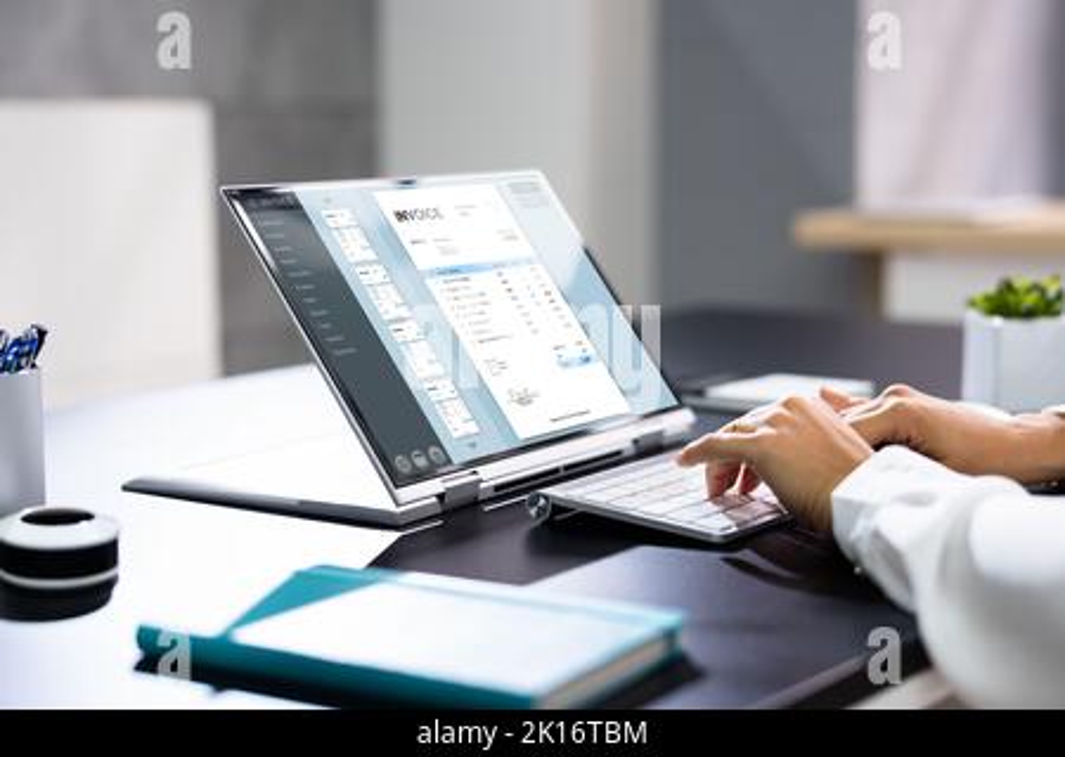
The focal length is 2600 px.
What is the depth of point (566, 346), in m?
1.41
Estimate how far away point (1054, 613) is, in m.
1.10
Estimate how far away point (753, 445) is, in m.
1.26
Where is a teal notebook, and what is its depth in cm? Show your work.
Pixel: (431, 642)
Opposite edges: (138, 632), (678, 646)
Apparent size = √((678 - 138)² + (646 - 632)²) = 540 px
Actual size ≈ 22.0 cm
Depth = focal length × actual size / apparent size = 2600 × 22.0 / 540 = 105.9 cm
